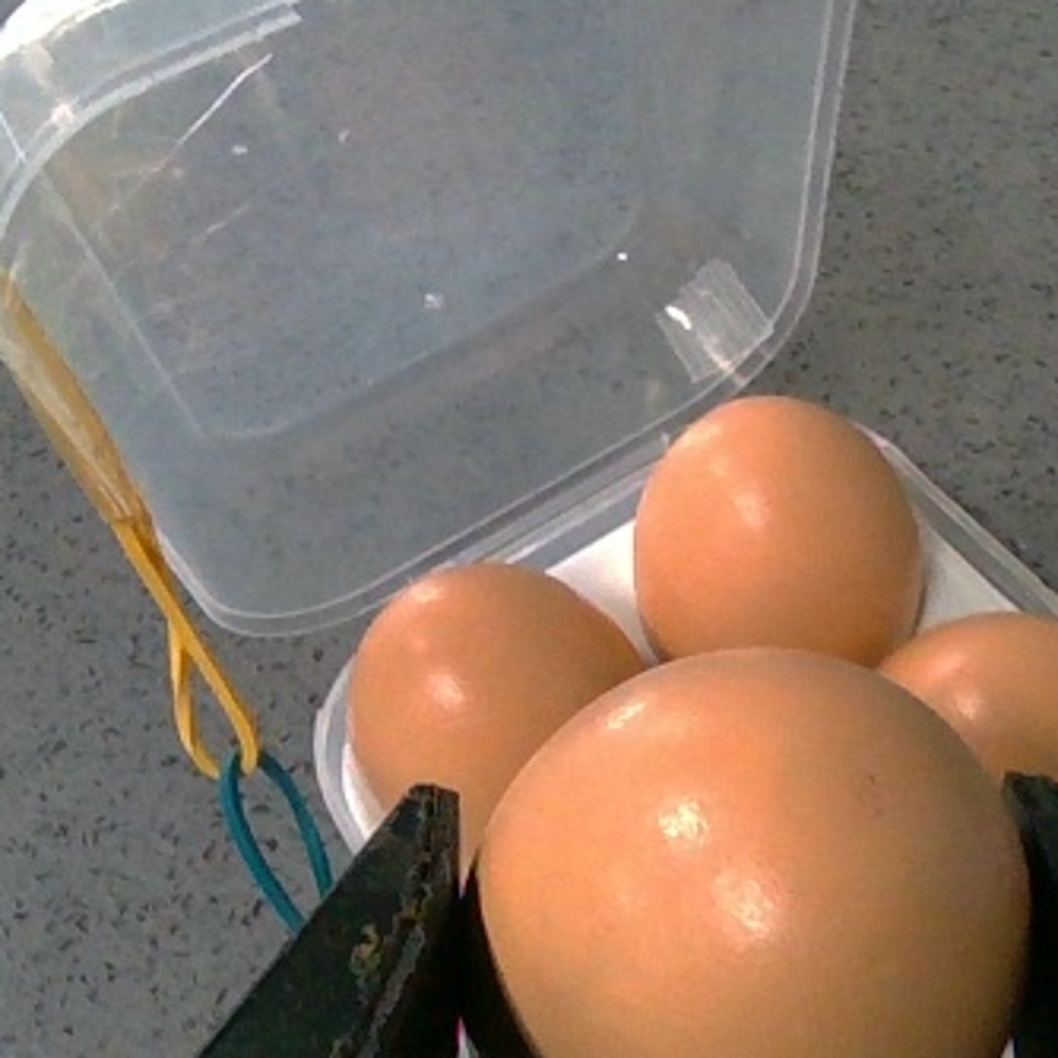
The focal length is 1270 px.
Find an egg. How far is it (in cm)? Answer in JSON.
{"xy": [745, 888], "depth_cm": 8.0}
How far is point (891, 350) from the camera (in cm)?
25.7
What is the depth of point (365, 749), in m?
0.157
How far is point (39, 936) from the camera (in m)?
0.207
